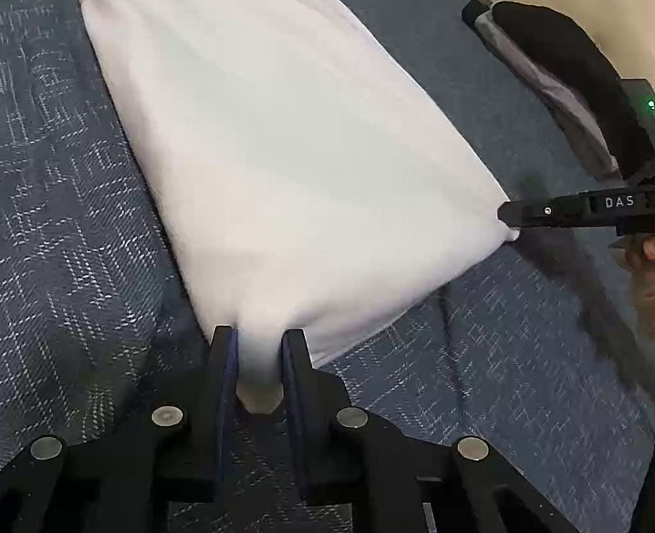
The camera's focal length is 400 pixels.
Where along the depth axis is the surface at <475, 269>, counting from the camera? Round it.
Answer: 23cm.
Say the depth of the surface at <216, 468>. Round it.
Answer: 6cm.
For this photo, is the surface at <137, 436> or the surface at <389, 308> closer to the camera?
Answer: The surface at <137, 436>.
What's the camera depth reading for the surface at <21, 152>? Round it.
Answer: 11cm.
So how far away from us is the surface at <311, 256> in this picture? Round it.
Answer: 13cm.
